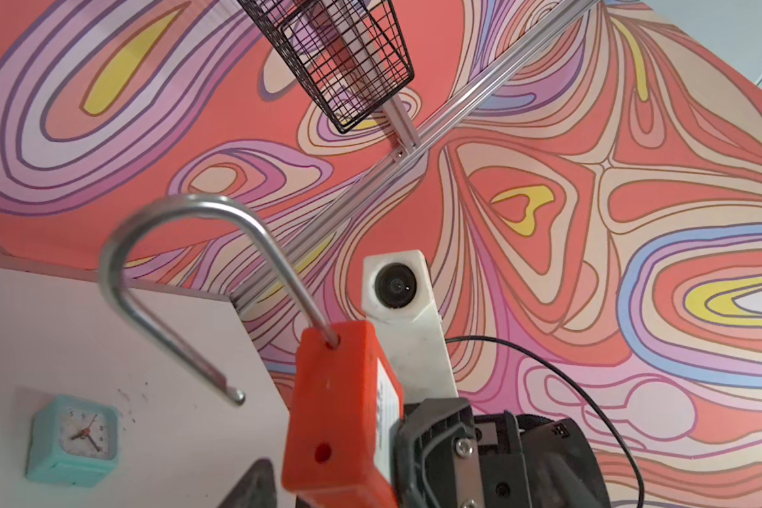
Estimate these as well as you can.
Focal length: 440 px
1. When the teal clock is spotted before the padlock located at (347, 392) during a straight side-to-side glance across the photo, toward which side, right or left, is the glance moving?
Right
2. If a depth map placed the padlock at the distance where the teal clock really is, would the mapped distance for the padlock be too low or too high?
Too high
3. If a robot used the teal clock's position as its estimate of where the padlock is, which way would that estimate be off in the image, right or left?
Left
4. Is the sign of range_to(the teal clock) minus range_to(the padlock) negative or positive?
Positive
